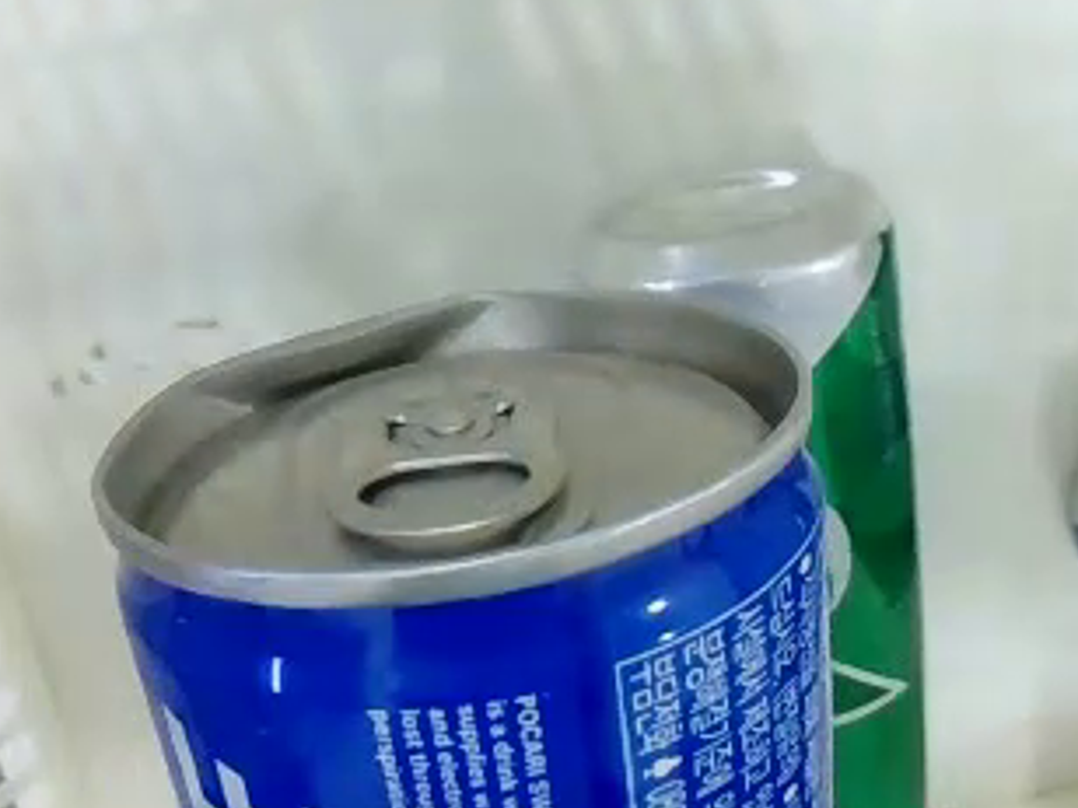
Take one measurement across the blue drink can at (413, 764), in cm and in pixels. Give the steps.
True size ~ 5.0 cm
Endpoints: (177, 790), (827, 720)
Size in pixels = sqrt((827 - 177)**2 + (790 - 720)**2) = 654 px
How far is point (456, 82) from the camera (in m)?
0.22
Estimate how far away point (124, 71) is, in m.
0.21
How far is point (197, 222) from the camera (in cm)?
22.4
